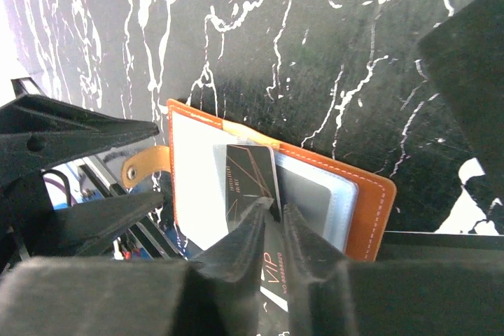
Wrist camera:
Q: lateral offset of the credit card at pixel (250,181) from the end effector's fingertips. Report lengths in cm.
Something like 1.3cm to the left.
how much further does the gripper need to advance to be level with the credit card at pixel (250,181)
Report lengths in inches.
0.8in or so.
